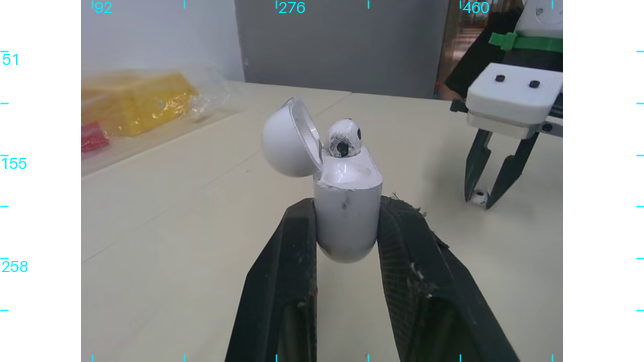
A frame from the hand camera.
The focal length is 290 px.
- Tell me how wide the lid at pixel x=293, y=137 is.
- approx. 0.7 inches
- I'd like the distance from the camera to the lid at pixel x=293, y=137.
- approx. 3.1 inches
